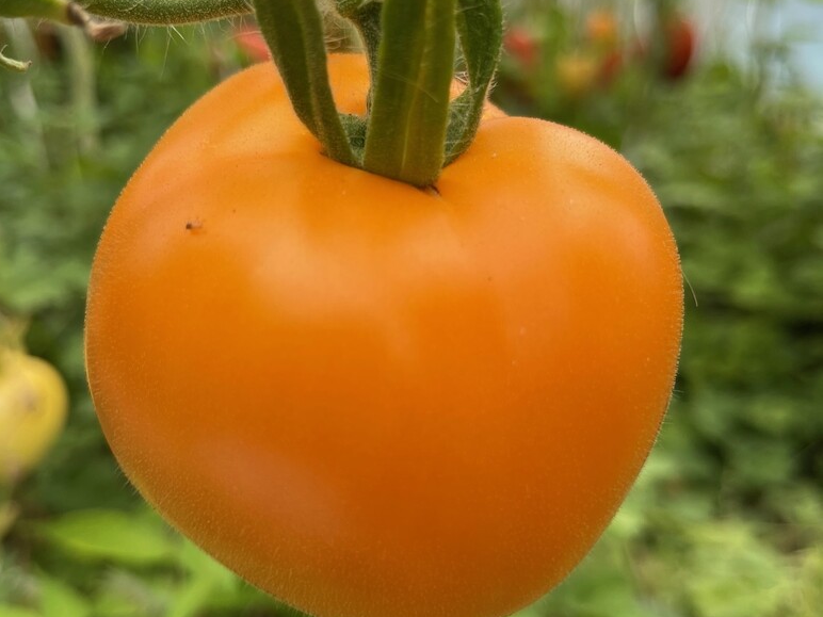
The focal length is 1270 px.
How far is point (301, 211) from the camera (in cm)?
15.6
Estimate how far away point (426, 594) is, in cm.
15.9
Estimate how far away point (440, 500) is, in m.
0.154
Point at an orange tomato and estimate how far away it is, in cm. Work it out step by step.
Location: (381, 358)
Edges: (90, 292), (659, 415)
Span in pixels = √((659 - 90)² + (415 - 292)²) = 582 px
Real span ≈ 7.2 cm
Depth = focal length · real span / span in pixels = 1270 · 7.2 / 582 = 15.7 cm
